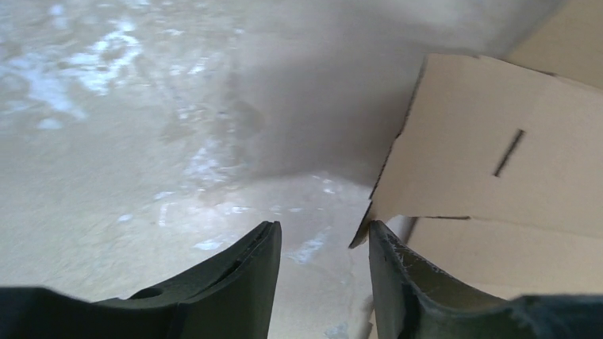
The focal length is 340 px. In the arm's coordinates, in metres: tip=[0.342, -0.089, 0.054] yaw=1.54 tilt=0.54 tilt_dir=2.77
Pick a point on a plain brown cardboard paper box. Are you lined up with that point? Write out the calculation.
Plain brown cardboard paper box: pixel (559, 227)
Going straight down, the gripper lands at: (312, 193)
Gap right in the image ~ 0.160 m
Gap up in the image ~ -0.032 m
Image right, in the arm's axes = (cos(yaw), sin(yaw)) = (cos(1.54), sin(1.54)) = (0.031, 1.000)
Image up, in the arm's axes = (-sin(yaw), cos(yaw)) = (-1.000, 0.031)
Move = gap right * image right + gap up * image up = 0.160 * (0.031, 1.000) + (-0.032) * (-1.000, 0.031) = (0.037, 0.159) m
New position = tip + move = (0.342, -0.089) + (0.037, 0.159) = (0.379, 0.070) m
Length of the move = sqrt(0.037**2 + 0.159**2) = 0.163 m
Lined up (within 0.02 m)? 0.163 >= 0.02, so no
